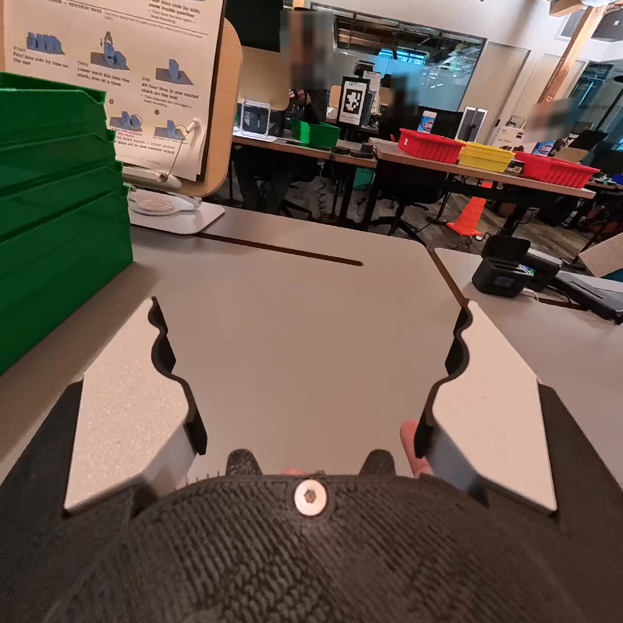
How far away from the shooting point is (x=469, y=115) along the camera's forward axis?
269.9 cm

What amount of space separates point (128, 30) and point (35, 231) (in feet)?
1.10

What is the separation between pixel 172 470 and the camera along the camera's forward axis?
6.5cm

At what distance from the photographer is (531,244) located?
10.434 ft

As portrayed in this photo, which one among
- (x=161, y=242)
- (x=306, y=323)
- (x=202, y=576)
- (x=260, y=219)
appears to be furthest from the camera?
(x=260, y=219)

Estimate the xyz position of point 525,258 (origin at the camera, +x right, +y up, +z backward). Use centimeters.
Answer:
(41.0, 10.2, -51.9)

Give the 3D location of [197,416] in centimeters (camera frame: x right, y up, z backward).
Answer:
(-3.1, -2.8, -7.3)

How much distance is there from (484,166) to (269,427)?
1.91m

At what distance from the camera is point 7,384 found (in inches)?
8.75

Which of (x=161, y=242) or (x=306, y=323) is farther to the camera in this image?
(x=161, y=242)

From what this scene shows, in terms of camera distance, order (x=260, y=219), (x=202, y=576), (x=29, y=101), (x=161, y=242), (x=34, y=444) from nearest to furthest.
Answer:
(x=202, y=576), (x=34, y=444), (x=29, y=101), (x=161, y=242), (x=260, y=219)

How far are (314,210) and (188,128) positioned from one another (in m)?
2.53

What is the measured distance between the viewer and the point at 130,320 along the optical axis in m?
0.10

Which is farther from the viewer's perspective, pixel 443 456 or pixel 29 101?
pixel 29 101

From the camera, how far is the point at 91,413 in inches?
2.69

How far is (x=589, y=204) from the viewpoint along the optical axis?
12.869ft

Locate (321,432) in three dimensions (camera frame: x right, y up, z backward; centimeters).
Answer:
(0.9, -10.4, -23.4)

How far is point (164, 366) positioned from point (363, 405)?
20.8cm

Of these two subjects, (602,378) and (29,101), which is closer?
(29,101)

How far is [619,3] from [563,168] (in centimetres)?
632.2

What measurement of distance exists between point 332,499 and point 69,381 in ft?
0.93

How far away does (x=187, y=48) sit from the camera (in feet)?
1.18

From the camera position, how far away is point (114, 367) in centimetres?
8.2
